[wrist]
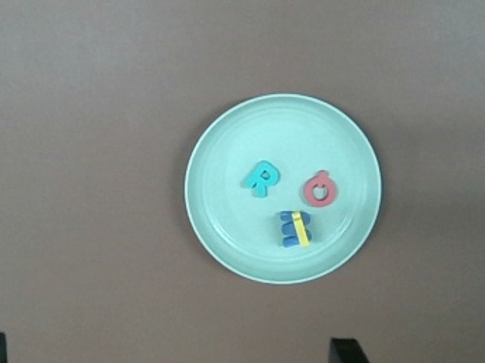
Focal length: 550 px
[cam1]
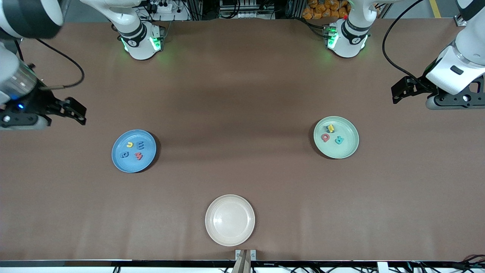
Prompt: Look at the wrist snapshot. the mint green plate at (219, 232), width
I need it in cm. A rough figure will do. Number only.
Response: 20

